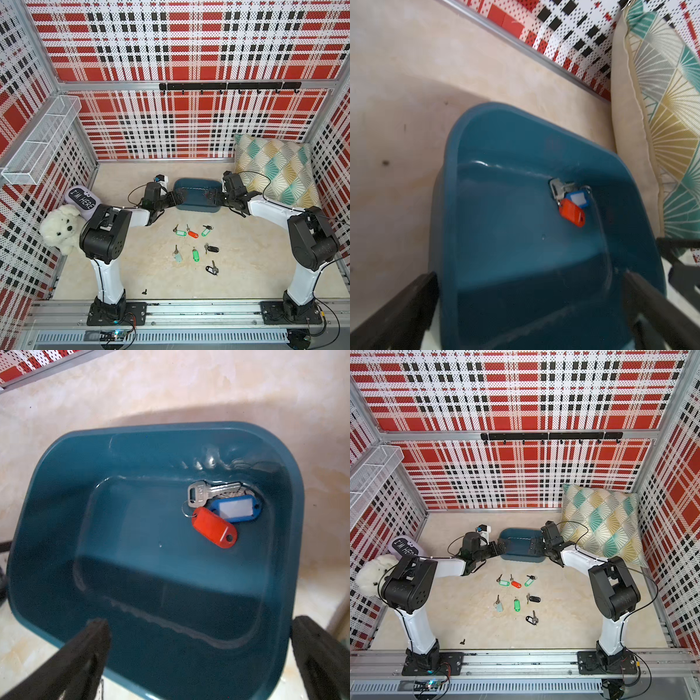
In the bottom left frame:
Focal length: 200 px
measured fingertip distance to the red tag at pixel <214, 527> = 9 cm
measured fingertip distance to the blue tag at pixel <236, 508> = 10 cm
